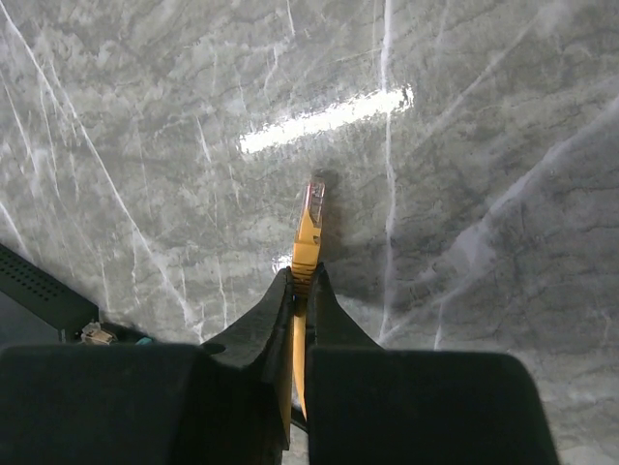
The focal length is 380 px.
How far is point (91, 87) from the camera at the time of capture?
168mm

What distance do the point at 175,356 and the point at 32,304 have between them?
9.48 inches

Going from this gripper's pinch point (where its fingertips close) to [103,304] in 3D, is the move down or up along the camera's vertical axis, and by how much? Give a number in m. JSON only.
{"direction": "down", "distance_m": 0.026}

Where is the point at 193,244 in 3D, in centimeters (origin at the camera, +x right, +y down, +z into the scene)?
(-5.7, 0.7, 17.5)

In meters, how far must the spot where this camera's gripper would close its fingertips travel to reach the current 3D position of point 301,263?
0.015

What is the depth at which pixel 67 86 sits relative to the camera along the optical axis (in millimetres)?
174

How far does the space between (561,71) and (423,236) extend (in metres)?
0.060

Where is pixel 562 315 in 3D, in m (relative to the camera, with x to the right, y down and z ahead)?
(0.077, 0.026, 0.117)

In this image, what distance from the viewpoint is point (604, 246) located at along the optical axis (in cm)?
10.6

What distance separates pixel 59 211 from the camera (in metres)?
0.211

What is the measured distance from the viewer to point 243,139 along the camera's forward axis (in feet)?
0.472

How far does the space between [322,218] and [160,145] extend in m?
0.079

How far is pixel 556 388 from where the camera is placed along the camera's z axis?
0.415 feet

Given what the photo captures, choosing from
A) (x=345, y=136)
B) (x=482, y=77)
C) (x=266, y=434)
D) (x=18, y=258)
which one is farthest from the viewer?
(x=18, y=258)

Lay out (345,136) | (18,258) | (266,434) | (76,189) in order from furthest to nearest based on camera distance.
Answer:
(18,258) > (76,189) > (345,136) > (266,434)

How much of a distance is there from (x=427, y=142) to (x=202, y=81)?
0.086m

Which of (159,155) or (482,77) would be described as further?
(159,155)

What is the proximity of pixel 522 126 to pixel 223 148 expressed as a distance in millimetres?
103

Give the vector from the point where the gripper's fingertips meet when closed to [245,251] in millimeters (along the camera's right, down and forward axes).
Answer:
(-25, -9, 14)

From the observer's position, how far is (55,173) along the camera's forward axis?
0.201 metres

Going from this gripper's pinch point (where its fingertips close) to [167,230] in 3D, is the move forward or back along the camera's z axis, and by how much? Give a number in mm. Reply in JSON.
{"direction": "forward", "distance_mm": 30}

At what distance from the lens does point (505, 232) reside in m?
0.116

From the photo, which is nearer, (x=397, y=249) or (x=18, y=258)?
(x=397, y=249)

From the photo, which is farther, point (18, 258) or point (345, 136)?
point (18, 258)

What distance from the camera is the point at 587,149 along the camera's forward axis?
0.100 meters

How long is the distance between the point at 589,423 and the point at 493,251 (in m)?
0.068

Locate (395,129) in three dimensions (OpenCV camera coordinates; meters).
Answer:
(0.025, -0.032, 0.119)
